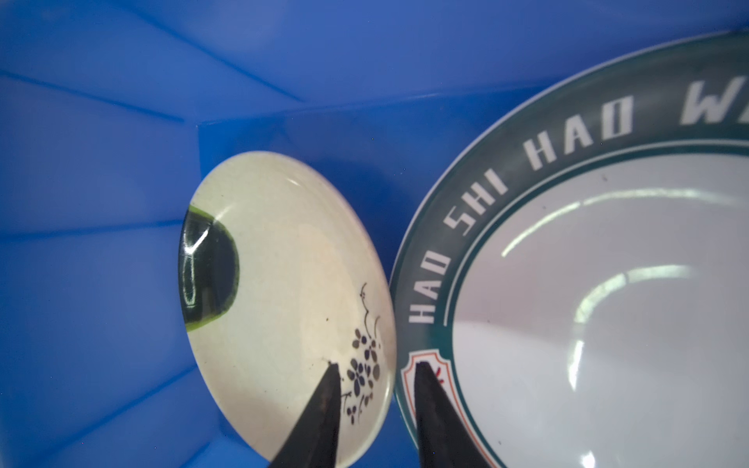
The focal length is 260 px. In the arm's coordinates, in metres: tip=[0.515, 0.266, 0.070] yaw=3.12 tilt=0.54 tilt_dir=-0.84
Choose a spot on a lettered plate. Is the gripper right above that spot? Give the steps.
Lettered plate: at (607, 303)
Spot straight below the gripper: (386, 357)
Offset right in the image ≈ 0.077 m
Offset up in the image ≈ 0.025 m
Image right, in the arm's axes = (cos(yaw), sin(yaw)) = (cos(3.12), sin(3.12)) = (-1.000, 0.022)
Image up, in the arm's axes = (-sin(yaw), cos(yaw)) = (-0.022, -1.000)
Move = offset right * image right + offset up * image up = 0.077 * (-1.000, 0.022) + 0.025 * (-0.022, -1.000) = (-0.078, -0.023) m
New position = tip + move = (0.515, 0.266) + (-0.078, -0.023) = (0.437, 0.243) m
Distance to move = sqrt((-0.078)^2 + (-0.023)^2) = 0.081 m
Lined up (within 0.02 m)? 0.081 >= 0.02, so no
